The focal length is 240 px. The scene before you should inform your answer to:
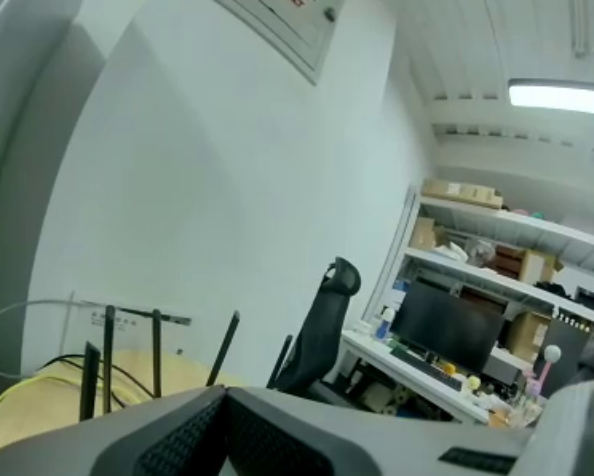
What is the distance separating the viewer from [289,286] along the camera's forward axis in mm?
850

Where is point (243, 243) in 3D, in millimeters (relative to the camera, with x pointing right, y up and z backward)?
(-148, -14, -666)

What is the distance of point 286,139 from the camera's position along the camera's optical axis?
27.74 inches

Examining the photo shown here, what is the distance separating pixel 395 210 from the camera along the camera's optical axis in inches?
77.57

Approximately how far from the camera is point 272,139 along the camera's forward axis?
2.193 feet

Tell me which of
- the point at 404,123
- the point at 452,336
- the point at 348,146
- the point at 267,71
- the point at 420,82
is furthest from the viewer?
the point at 420,82

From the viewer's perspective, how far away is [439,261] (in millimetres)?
1865

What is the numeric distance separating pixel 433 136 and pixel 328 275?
2.274 metres

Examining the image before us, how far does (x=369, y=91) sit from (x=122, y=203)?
40.76 inches

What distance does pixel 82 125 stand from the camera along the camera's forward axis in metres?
0.328

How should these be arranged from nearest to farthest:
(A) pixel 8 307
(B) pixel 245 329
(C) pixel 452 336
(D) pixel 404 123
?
(A) pixel 8 307 → (B) pixel 245 329 → (C) pixel 452 336 → (D) pixel 404 123

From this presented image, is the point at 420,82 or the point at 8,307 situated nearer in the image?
the point at 8,307

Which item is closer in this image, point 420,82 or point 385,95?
point 385,95

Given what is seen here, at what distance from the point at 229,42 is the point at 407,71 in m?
1.945

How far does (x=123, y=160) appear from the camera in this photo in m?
0.402

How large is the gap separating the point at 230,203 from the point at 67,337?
0.523 m

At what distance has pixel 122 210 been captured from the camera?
1.367 feet

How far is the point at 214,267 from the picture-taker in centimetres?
61.1

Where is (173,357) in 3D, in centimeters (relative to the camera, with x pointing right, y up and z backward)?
(-29.9, -29.9, -50.0)

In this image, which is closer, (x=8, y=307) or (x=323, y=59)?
(x=8, y=307)

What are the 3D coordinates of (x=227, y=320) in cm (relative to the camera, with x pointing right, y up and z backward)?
(-20.4, -25.0, -67.9)

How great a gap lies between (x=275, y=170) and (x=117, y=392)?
0.664m

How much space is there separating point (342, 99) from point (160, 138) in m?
0.679
